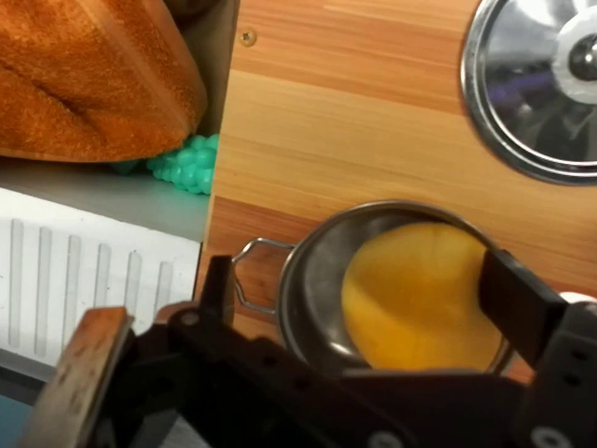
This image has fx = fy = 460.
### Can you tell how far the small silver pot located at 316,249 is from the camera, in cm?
20.9 centimetres.

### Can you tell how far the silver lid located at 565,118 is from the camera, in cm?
19.3 centimetres.

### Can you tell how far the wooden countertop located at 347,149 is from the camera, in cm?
21.6 centimetres.

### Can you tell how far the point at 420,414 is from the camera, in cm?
8.2 centimetres.

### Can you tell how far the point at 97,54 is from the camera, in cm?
23.8 centimetres.

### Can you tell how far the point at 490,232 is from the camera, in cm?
21.3 centimetres.

